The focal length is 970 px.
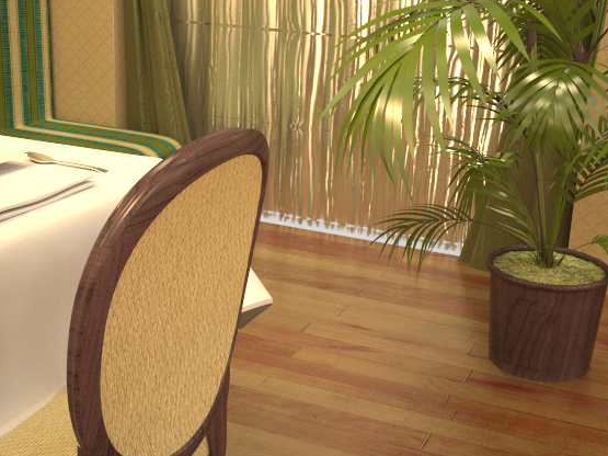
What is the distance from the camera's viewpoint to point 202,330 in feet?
4.44

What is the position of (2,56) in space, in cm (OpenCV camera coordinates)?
(-116, -66, 376)

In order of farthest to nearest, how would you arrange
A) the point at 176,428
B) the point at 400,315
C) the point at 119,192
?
the point at 400,315, the point at 119,192, the point at 176,428

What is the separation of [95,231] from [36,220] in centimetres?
11

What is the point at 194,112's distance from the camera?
13.3 feet

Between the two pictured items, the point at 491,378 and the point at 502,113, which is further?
the point at 491,378

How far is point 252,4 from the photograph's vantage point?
12.5ft

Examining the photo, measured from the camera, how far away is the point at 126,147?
367 centimetres

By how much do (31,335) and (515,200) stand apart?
1.65 m

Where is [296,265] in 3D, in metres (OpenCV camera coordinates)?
(-0.03, 0.14, 3.51)

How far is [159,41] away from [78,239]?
96.8 inches

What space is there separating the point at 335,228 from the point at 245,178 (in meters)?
2.61

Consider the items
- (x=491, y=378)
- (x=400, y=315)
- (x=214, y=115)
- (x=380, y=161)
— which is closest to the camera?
(x=491, y=378)

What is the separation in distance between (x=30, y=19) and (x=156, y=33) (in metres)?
0.51

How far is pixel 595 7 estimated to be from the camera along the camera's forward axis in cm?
278

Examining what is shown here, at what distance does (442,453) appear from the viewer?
2.31 m

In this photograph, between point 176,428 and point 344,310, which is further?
point 344,310

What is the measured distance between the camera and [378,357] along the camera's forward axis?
2.80 m

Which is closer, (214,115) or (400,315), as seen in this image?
(400,315)

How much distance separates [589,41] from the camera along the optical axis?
3206 mm

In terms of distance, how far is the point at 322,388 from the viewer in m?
2.61

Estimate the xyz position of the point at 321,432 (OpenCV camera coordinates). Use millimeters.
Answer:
(43, 501, 2389)

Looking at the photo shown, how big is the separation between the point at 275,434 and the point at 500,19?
1112 mm
